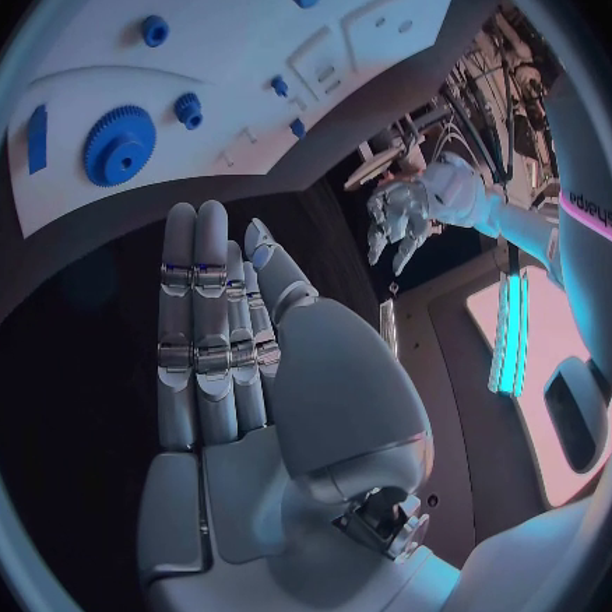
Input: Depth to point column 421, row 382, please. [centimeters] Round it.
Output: approximately 152cm
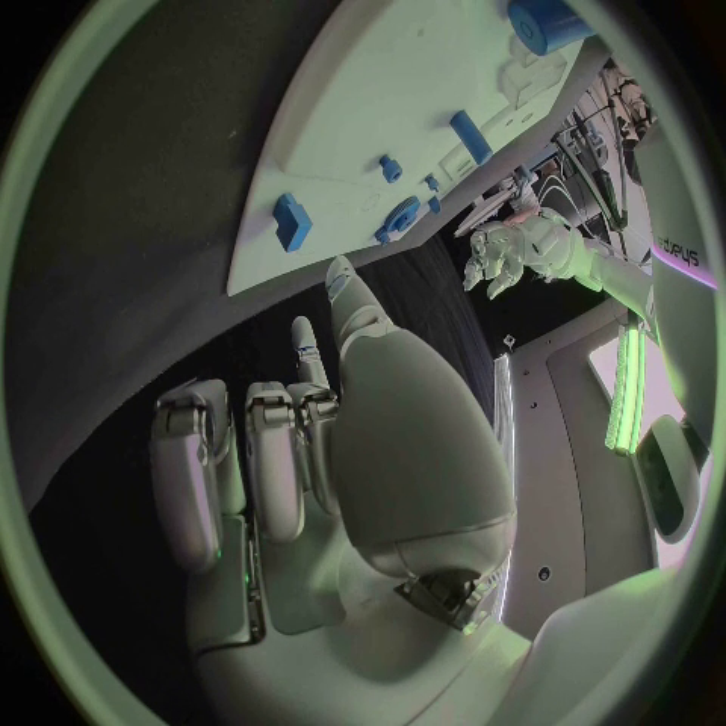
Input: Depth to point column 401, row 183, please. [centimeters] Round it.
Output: approximately 19cm
